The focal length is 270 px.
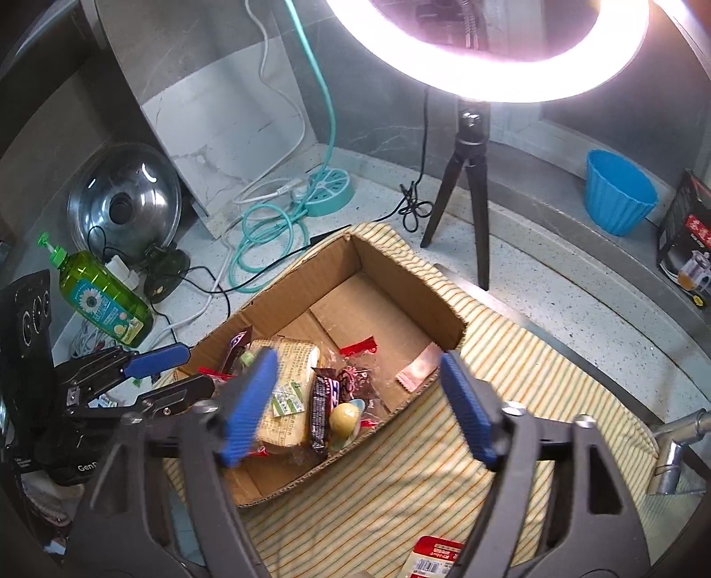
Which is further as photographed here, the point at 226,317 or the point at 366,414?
the point at 226,317

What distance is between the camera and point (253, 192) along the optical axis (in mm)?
515

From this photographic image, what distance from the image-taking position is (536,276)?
315 mm

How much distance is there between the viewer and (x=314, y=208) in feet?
1.523

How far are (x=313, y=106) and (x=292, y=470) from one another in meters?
0.609

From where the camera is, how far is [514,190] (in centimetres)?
30.4

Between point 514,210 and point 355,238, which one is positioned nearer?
point 355,238

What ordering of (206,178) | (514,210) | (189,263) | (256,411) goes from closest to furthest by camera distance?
1. (256,411)
2. (514,210)
3. (206,178)
4. (189,263)

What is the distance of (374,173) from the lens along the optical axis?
0.490 metres

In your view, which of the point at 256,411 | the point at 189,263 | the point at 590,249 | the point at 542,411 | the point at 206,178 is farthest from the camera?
the point at 189,263

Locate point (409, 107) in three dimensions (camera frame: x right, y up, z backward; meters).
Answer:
(0.076, 0.254, -0.337)

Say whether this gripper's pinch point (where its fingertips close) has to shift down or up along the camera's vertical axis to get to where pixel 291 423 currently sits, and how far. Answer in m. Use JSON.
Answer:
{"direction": "down", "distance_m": 0.086}

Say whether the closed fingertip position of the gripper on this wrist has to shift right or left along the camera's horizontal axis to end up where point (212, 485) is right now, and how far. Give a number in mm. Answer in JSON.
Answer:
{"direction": "left", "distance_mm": 34}

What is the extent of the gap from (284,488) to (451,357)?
162mm

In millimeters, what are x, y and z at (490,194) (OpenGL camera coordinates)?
(186, 121, -338)

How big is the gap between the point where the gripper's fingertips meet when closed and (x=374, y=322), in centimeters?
15.9

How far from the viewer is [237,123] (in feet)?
1.392

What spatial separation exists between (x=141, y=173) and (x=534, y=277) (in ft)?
2.579

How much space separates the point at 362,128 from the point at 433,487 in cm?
52.6

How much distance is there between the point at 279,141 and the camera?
50.9cm

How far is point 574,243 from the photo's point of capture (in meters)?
0.268

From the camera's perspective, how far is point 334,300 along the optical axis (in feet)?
1.029

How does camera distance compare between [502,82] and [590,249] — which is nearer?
[502,82]

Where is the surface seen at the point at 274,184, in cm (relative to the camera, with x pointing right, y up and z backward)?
(-17.3, 20.1, -52.9)

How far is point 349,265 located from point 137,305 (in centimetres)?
41.2

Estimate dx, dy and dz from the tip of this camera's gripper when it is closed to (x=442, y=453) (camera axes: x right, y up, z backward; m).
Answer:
(0.074, -0.117, -0.071)

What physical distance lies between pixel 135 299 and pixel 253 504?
43.3 cm
